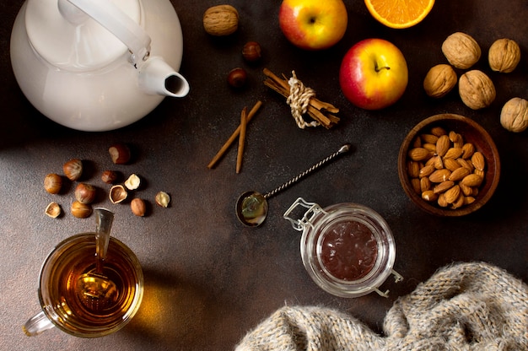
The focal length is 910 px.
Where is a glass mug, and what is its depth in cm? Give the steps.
Location: (87, 288)
Edge pixels: (23, 326), (138, 261)
Size in the image = sqrt((138 - 23)^2 + (326 - 261)^2) = 132 px
Real size ≈ 13.2 cm
Depth = focal length * real size / size in the image = 910 * 13.2 / 132 = 91.0 cm
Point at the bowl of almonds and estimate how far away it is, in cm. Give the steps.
Location: (449, 165)
Edge pixels: (417, 124), (481, 207)
Size in the image = sqrt((481 - 417)^2 + (207 - 124)^2) = 105 px
Real size ≈ 10.8 cm
Depth = focal length * real size / size in the image = 910 * 10.8 / 105 = 93.6 cm
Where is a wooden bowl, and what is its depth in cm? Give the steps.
Location: (468, 137)
Edge pixels: (439, 215), (462, 116)
Size in the image = sqrt((462 - 439)^2 + (215 - 116)^2) = 102 px
Real size ≈ 10.4 cm
Depth = focal length * real size / size in the image = 910 * 10.4 / 102 = 92.8 cm
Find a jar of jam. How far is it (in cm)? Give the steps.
Location: (345, 247)
Edge pixels: (292, 205), (397, 281)
Size in the image = sqrt((397 - 292)^2 + (281 - 205)^2) = 130 px
Real size ≈ 13.4 cm
Depth = focal length * real size / size in the image = 910 * 13.4 / 130 = 93.8 cm
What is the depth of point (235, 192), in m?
0.964
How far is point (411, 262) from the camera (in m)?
0.961
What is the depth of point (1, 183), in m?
0.958
